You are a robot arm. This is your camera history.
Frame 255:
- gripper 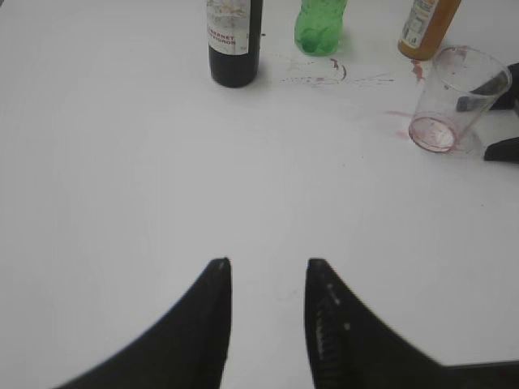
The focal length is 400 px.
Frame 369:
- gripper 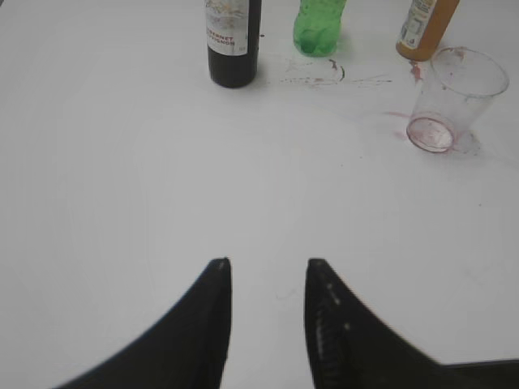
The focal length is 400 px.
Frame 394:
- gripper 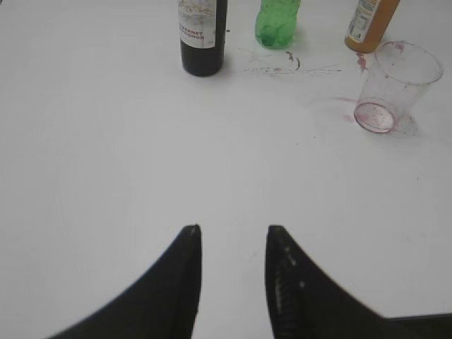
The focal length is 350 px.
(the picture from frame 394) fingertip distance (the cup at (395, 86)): 14.2 inches
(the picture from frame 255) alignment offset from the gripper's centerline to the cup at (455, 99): Right: 7.4 inches; up: 0.4 inches
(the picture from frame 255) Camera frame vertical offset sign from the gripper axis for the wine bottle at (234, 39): Up
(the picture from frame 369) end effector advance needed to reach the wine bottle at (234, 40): 14.5 inches
